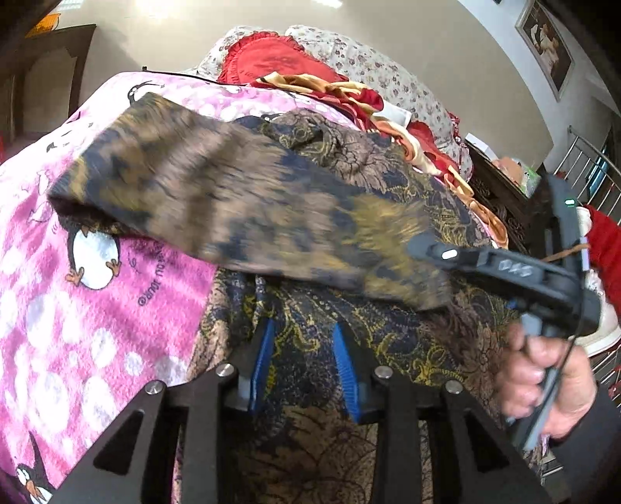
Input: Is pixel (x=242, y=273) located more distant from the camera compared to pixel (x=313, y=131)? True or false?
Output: False.
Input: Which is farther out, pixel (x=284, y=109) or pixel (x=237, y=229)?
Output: Pixel (x=284, y=109).
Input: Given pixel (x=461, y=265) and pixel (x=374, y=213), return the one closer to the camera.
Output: Pixel (x=461, y=265).
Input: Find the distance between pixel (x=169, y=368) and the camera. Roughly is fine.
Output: 83mm.
